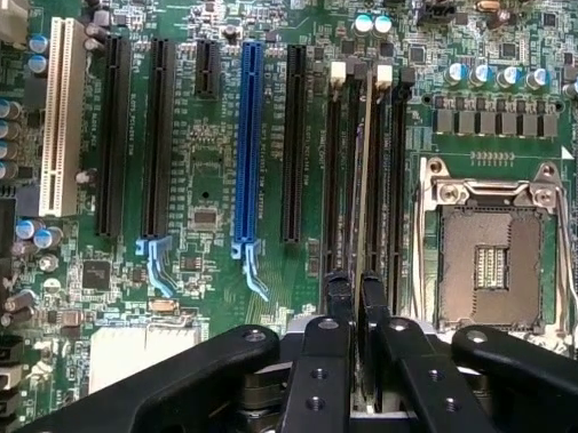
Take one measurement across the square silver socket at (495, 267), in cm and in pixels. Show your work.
True size ≈ 4.6 cm
Endpoints: (443, 266), (536, 268)
Apparent size = √((536 − 443)² + (268 − 266)²) = 93 px
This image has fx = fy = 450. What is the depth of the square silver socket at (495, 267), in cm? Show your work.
Depth = focal length × true size / apparent size = 450 × 4.6 / 93 = 22.3 cm
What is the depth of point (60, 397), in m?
0.198
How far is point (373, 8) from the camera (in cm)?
21.6
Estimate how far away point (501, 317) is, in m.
0.210
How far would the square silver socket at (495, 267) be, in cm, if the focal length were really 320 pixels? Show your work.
Depth = focal length × true size / apparent size = 320 × 4.6 / 93 = 15.8 cm
